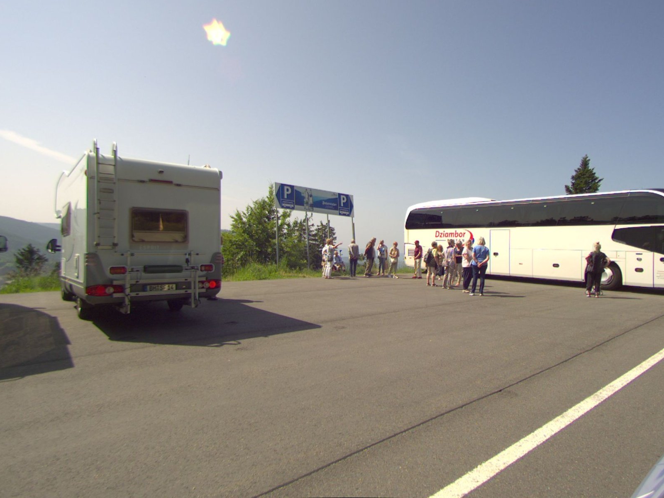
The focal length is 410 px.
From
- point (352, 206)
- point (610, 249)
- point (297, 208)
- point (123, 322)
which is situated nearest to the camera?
point (123, 322)

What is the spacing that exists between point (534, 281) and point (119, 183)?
15467 millimetres

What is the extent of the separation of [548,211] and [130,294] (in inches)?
674

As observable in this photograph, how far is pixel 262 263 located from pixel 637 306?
1610cm

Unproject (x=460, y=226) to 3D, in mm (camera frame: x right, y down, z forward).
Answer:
(5969, -1013, 18902)

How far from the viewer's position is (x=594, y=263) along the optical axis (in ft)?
39.8

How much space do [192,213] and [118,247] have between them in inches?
53.4

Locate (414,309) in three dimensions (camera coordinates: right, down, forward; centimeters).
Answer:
(189, 133, 937)

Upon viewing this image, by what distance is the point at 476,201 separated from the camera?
1844 cm

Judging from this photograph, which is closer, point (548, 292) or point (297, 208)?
point (548, 292)

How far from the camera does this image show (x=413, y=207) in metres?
21.6

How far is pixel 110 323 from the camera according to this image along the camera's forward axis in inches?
304

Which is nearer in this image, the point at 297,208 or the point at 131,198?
the point at 131,198

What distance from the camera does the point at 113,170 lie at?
691 cm

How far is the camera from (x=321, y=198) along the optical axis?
22.1 m

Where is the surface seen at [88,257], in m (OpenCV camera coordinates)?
(-3.84, 0.12, 6.69)

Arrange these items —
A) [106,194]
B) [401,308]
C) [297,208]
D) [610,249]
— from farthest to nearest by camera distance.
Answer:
1. [297,208]
2. [610,249]
3. [401,308]
4. [106,194]

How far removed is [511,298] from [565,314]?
8.12 feet

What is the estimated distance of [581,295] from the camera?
11.9m

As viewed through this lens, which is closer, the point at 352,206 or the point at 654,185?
the point at 654,185

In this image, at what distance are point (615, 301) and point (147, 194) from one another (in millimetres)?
11453

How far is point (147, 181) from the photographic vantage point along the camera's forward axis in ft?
23.8

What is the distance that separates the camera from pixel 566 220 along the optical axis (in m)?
15.0
